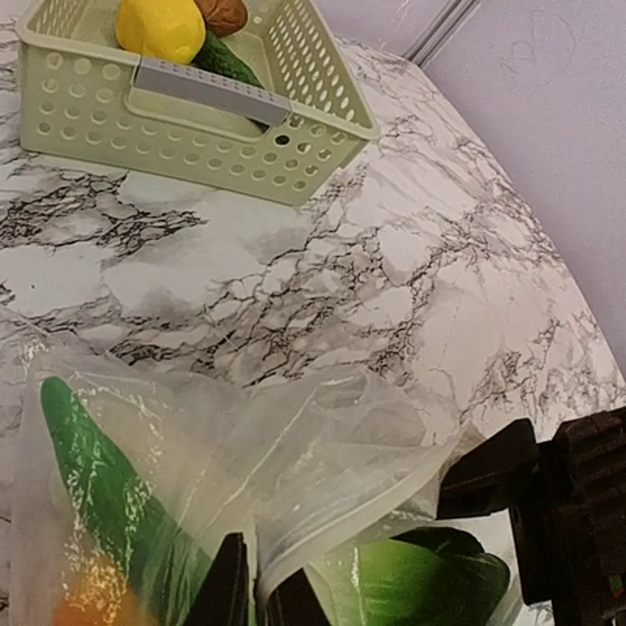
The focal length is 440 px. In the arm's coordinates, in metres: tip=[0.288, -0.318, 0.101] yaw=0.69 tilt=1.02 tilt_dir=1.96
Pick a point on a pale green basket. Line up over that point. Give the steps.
Pale green basket: pixel (107, 104)
Going straight down, the gripper lands at: (184, 549)
Error right in the image ≈ -0.064 m
Error up in the image ≈ 0.198 m
Image right, in the arm's axes = (cos(yaw), sin(yaw)) = (cos(0.69), sin(0.69)) = (0.771, 0.637)
Image up, in the arm's axes = (-sin(yaw), cos(yaw)) = (-0.637, 0.771)
Move = error right × image right + error up × image up = -0.064 × (0.771, 0.637) + 0.198 × (-0.637, 0.771) = (-0.175, 0.112) m
Goal = tip + move = (0.288, -0.318) + (-0.175, 0.112) = (0.113, -0.206) m
Length of the move = √((-0.175)² + 0.112²) = 0.208 m
Lined up to begin with (within 0.02 m)? 0.208 ≥ 0.02, so no
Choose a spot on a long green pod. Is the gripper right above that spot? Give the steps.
Long green pod: pixel (138, 522)
Going straight down, the gripper lands at: (184, 549)
Error right in the image ≈ -0.016 m
Error up in the image ≈ 0.009 m
Image right, in the arm's axes = (cos(yaw), sin(yaw)) = (cos(0.69), sin(0.69)) = (0.771, 0.637)
Image up, in the arm's axes = (-sin(yaw), cos(yaw)) = (-0.637, 0.771)
Move = error right × image right + error up × image up = -0.016 × (0.771, 0.637) + 0.009 × (-0.637, 0.771) = (-0.018, -0.003) m
Goal = tip + move = (0.288, -0.318) + (-0.018, -0.003) = (0.270, -0.321) m
Length of the move = √((-0.018)² + (-0.003)²) = 0.018 m
Lined up (within 0.02 m)? 0.018 < 0.02, so yes
